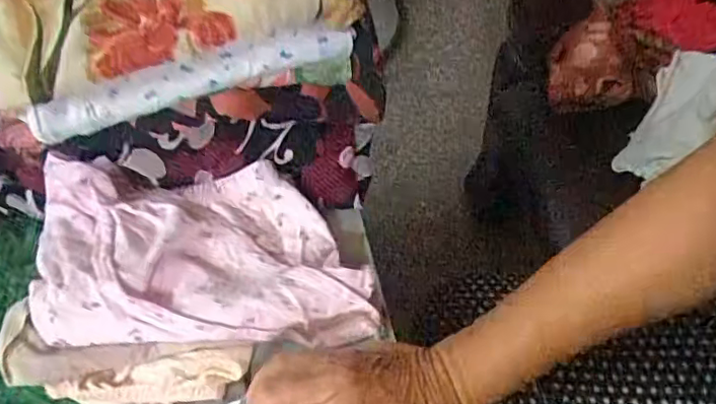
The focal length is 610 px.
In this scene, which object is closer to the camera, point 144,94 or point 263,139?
point 144,94

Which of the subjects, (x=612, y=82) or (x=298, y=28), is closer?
(x=298, y=28)

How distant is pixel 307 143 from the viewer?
1.530 feet

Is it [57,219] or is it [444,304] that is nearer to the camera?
[57,219]

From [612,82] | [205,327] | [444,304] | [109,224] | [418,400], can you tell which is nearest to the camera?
[418,400]

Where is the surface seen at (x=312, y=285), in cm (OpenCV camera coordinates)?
(-3.0, 5.5, 40.4)

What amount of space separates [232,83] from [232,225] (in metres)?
0.102

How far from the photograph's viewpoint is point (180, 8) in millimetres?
408

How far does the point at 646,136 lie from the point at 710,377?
257 mm

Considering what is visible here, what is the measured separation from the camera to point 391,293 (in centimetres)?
47.5

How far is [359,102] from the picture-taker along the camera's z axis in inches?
18.51

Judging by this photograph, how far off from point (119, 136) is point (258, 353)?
0.616ft

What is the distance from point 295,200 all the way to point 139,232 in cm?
11.2

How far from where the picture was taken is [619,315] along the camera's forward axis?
33.2 centimetres

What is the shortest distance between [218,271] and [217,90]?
124 mm

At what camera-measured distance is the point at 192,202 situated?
456mm

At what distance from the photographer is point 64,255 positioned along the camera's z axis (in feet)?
1.337

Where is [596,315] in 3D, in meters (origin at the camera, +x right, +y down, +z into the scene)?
(0.131, 0.062, 0.335)

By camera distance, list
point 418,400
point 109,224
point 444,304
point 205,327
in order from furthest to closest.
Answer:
point 444,304
point 109,224
point 205,327
point 418,400

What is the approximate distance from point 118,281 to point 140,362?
54mm

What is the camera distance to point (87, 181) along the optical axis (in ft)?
1.404

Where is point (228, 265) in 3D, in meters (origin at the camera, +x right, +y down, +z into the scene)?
(-0.089, 0.044, 0.420)

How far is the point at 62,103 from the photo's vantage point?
0.404 m
